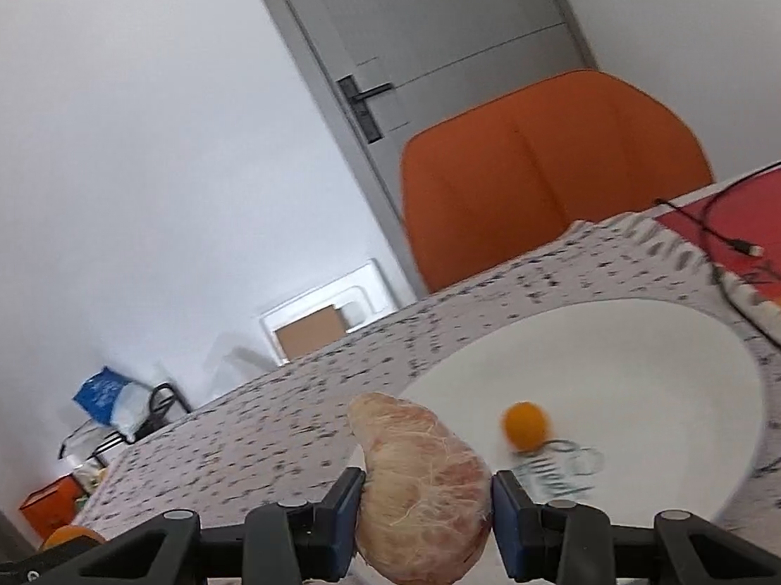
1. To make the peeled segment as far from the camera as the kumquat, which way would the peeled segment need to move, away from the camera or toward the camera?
Away from the camera
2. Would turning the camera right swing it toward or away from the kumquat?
Toward
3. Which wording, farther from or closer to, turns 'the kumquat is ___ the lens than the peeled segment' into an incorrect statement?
Closer to
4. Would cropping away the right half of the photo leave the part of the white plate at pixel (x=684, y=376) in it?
No
